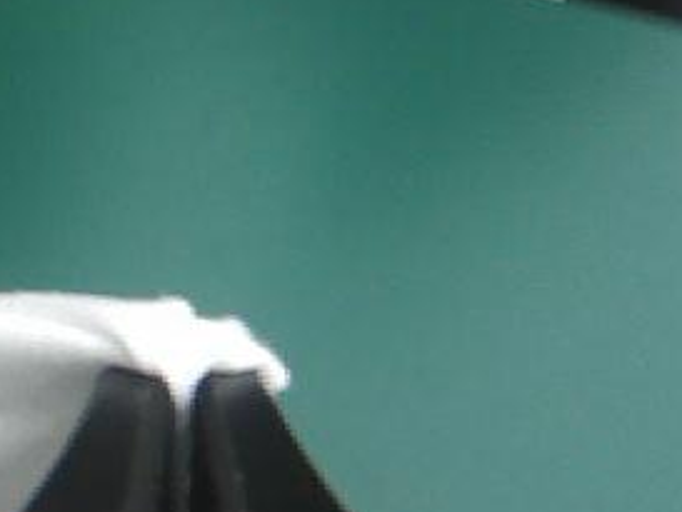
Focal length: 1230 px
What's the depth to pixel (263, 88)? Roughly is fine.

21 inches

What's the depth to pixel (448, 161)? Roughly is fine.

21 inches

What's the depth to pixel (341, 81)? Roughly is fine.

22 inches

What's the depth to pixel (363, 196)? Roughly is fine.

21 inches

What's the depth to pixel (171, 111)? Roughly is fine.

21 inches

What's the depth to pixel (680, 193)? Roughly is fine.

22 inches

